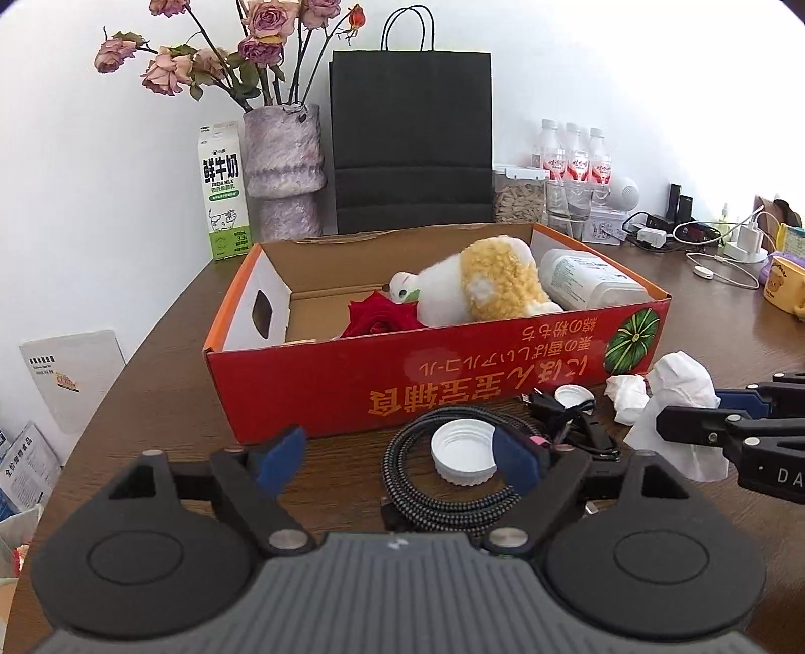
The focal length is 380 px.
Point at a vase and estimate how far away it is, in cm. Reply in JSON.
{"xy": [283, 164], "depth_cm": 50.8}
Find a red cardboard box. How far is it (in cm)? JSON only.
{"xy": [277, 366], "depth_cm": 19.5}
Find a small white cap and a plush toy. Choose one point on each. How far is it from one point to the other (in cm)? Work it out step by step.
Small white cap: at (459, 443), depth ~ 20.4 cm
Plush toy: at (490, 280), depth ~ 24.9 cm
Gap across the image ~ 10.3 cm
Depth gap = 24.9 - 20.4 = 4.5 cm
Total distance = sqrt(gap across the image**2 + depth gap**2) = sqrt(10.3**2 + 4.5**2) = 11.2 cm
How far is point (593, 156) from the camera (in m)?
0.644
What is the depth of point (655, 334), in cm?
25.2
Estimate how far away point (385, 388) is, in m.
0.217
